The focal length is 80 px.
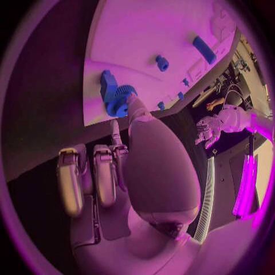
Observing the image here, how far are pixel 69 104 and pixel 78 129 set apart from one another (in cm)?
7.2

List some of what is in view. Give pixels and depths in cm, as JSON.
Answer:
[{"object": "blue gear", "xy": [118, 101], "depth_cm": 11.8}]

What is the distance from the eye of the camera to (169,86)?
0.185m

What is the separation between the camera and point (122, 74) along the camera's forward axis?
9.0 cm

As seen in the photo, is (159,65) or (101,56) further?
(159,65)

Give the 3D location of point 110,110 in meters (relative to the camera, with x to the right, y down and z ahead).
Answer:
(-0.042, -0.037, 0.128)

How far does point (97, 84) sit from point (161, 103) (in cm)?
21.7

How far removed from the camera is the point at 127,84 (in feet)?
0.365

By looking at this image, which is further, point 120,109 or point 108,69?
point 120,109

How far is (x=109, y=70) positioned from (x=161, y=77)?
0.096m

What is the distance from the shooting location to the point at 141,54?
70 millimetres

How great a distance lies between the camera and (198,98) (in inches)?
44.48

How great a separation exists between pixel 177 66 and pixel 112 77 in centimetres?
13.2

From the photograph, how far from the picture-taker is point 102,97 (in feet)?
0.272

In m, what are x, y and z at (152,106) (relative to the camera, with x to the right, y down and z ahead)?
(0.056, -0.083, 0.244)

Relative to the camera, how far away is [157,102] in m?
0.237

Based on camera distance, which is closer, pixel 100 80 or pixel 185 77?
pixel 100 80

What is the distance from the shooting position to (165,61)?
0.073m
